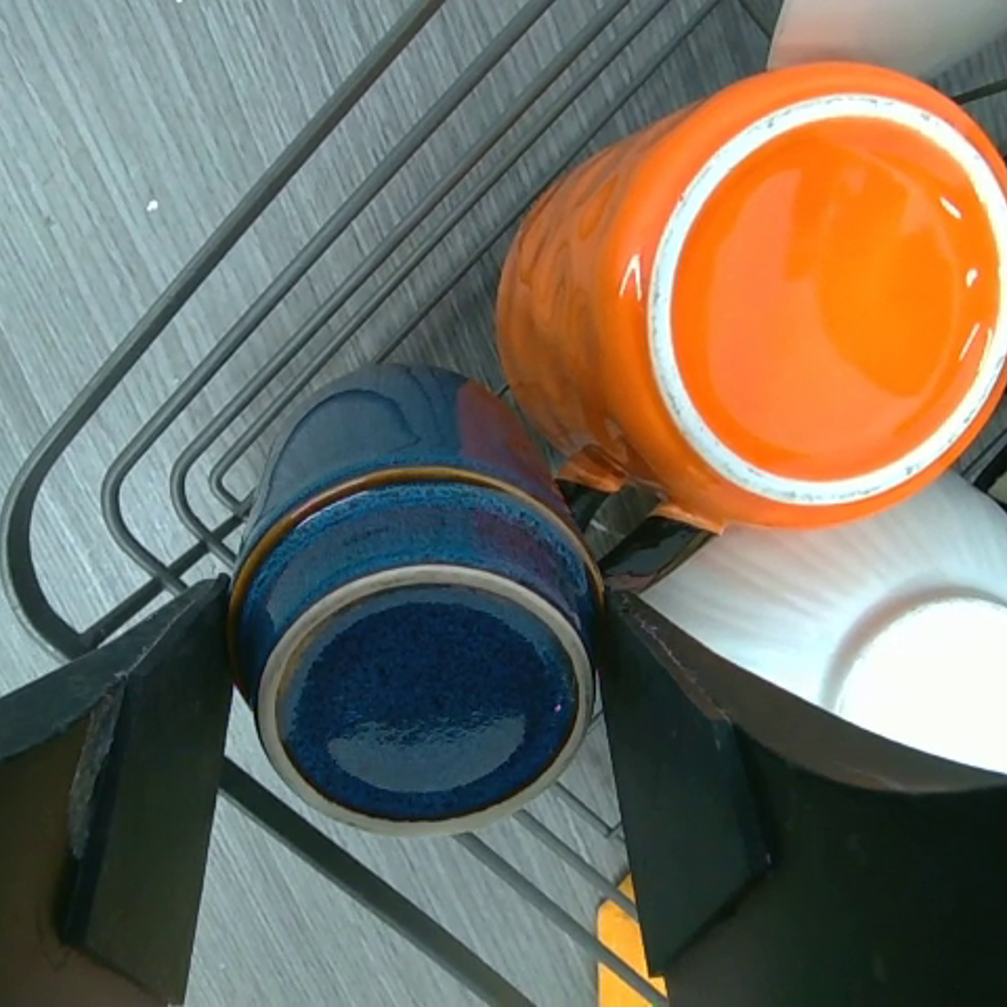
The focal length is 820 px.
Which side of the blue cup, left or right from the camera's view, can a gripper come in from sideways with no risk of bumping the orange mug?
Left
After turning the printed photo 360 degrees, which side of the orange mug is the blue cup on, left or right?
Left
